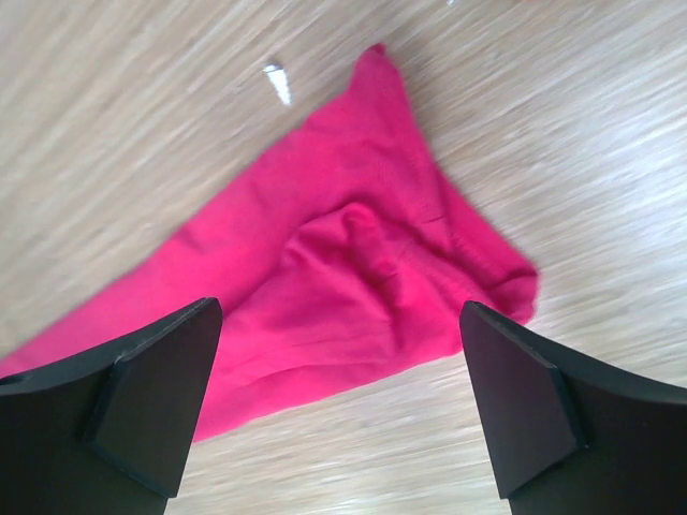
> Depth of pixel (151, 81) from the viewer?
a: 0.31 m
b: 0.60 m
a
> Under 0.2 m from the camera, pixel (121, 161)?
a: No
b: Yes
a
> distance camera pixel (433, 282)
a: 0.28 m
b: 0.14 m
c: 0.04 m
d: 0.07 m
a
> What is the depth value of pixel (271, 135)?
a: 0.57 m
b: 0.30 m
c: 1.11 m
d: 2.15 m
b
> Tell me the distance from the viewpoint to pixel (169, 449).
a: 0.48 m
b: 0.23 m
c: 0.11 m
c
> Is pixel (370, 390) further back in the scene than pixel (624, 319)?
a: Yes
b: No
a
